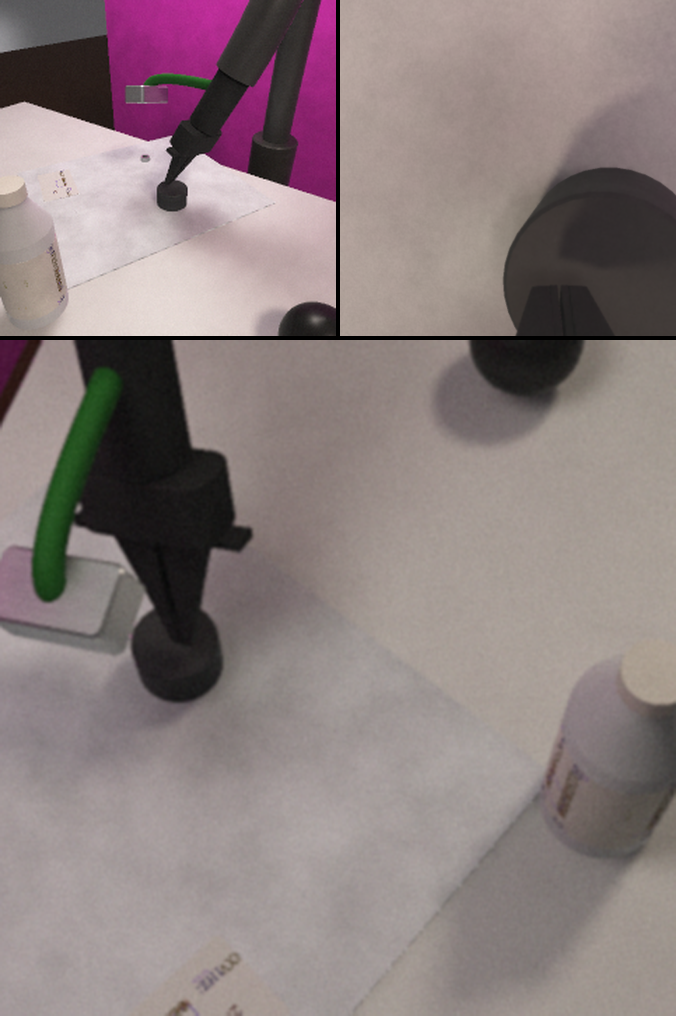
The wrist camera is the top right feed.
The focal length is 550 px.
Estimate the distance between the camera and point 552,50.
The photo places point 552,50 at a depth of 14.2 cm.
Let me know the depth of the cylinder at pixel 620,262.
In camera coordinates, the cylinder at pixel 620,262 has a depth of 12.0 cm.
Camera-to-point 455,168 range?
The distance from the camera to point 455,168 is 15.5 cm.
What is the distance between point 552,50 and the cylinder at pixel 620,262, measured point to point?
The direct distance between point 552,50 and the cylinder at pixel 620,262 works out to 5.7 cm.
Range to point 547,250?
In this image, the depth of point 547,250 is roughly 12.3 cm.
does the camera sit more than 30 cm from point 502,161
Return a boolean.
false
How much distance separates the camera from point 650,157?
The z-distance from the camera to point 650,157 is 14.2 cm.
